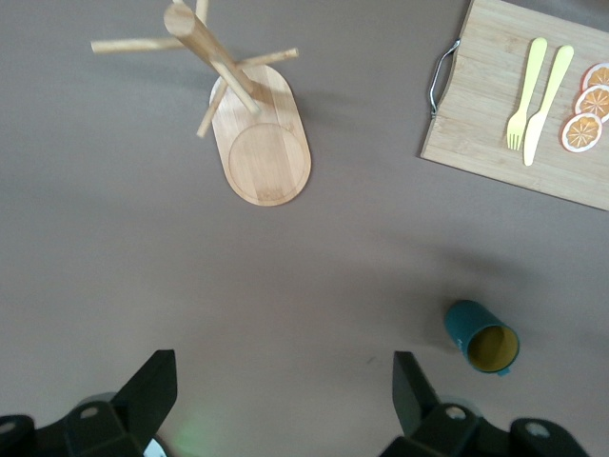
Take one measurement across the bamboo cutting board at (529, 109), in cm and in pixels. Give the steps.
Real size ≈ 23.9 cm
Edge pixels: (509, 182), (556, 18)
Apparent size = √((556 − 509)² + (182 − 18)²) = 171 px
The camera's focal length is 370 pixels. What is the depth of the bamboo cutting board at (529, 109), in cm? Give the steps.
Depth = focal length × real size / apparent size = 370 × 23.9 / 171 = 51.7 cm
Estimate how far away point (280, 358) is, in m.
0.658
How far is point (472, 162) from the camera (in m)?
0.570
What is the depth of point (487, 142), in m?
0.562
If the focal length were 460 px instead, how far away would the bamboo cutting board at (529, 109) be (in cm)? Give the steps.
Depth = focal length × real size / apparent size = 460 × 23.9 / 171 = 64.3 cm
